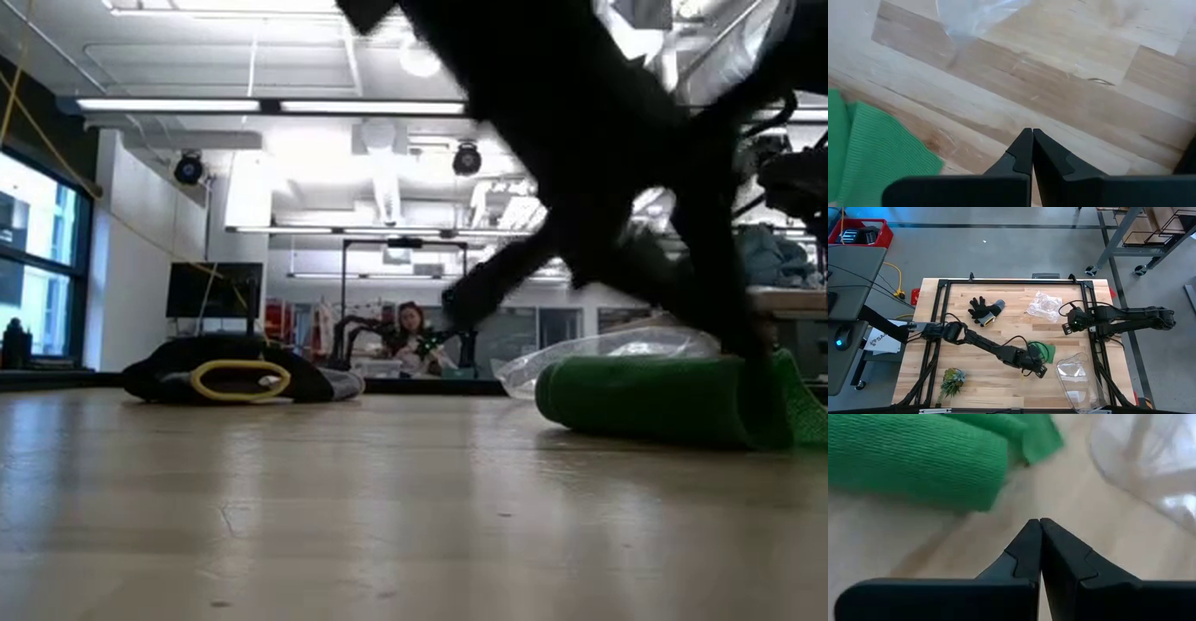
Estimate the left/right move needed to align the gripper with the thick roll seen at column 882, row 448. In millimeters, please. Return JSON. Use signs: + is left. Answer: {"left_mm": 69}
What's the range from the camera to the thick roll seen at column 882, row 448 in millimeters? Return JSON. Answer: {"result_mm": 110}
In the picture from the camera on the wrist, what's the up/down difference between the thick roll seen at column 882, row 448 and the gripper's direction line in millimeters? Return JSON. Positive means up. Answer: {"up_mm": 33}
